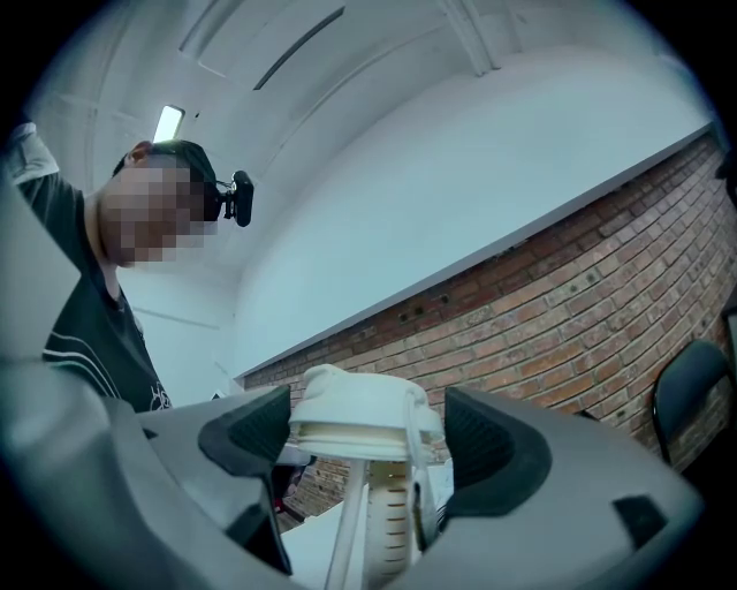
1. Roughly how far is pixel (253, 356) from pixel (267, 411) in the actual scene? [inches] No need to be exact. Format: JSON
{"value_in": 66}
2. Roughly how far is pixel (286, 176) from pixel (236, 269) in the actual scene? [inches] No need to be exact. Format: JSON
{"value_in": 71}
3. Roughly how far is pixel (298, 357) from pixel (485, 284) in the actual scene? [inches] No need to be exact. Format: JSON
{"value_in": 46}
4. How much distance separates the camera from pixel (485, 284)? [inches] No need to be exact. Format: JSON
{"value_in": 22}
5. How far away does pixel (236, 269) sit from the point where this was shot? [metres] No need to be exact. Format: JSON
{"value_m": 2.45}
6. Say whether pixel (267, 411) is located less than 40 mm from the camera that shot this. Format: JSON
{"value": false}
